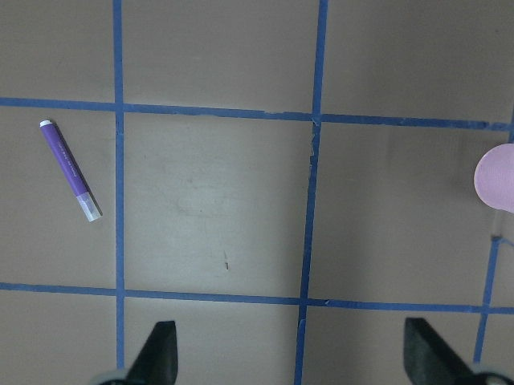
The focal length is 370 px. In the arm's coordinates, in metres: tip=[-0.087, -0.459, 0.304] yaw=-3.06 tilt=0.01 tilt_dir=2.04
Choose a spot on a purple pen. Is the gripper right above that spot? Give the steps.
Purple pen: pixel (56, 142)
Where the gripper would land: (270, 209)
Gap right in the picture: about -0.258 m
Gap up in the picture: about 0.090 m
Picture right, in the arm's axes = (cos(yaw), sin(yaw)) = (cos(-3.06), sin(-3.06)) = (-0.997, -0.082)
Picture up, in the arm's axes = (-sin(yaw), cos(yaw)) = (0.082, -0.997)
Move = gap right * picture right + gap up * picture up = -0.258 * (-0.997, -0.082) + 0.090 * (0.082, -0.997) = (0.265, -0.069) m
Goal = tip + move = (-0.087, -0.459) + (0.265, -0.069) = (0.178, -0.528) m
Distance to move = sqrt(0.265^2 + (-0.069)^2) = 0.274 m
Lined up (within 0.02 m)? 0.274 >= 0.02, so no
